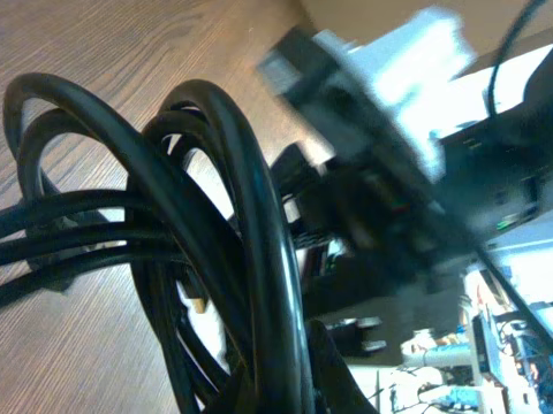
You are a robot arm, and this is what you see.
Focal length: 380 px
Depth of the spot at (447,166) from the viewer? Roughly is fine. 0.17 meters
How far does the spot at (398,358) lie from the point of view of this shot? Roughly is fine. 0.16 meters
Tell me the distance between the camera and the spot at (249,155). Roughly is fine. 0.08 meters
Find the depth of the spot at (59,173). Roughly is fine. 0.29 meters
